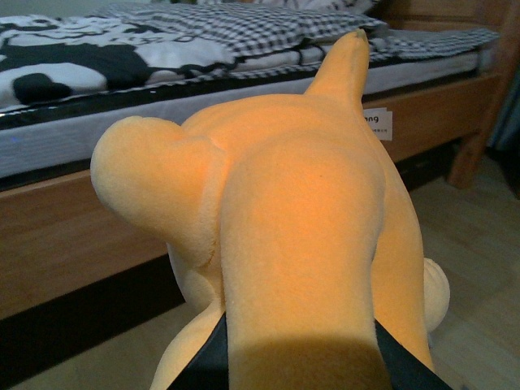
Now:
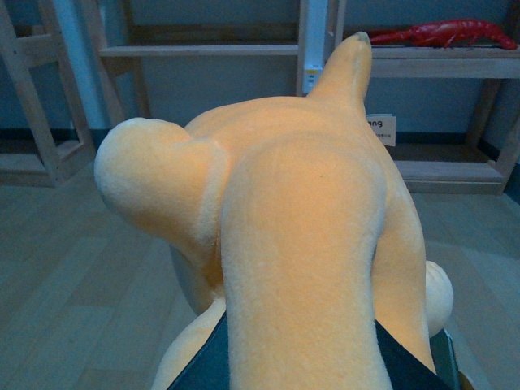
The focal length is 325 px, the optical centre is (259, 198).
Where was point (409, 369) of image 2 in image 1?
on the gripper
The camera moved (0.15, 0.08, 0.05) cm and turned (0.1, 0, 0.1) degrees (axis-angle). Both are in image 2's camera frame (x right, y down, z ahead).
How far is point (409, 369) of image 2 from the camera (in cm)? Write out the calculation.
In image 1: it moves with the camera, so can't triangulate
Depth by eye ~ 6.3 cm
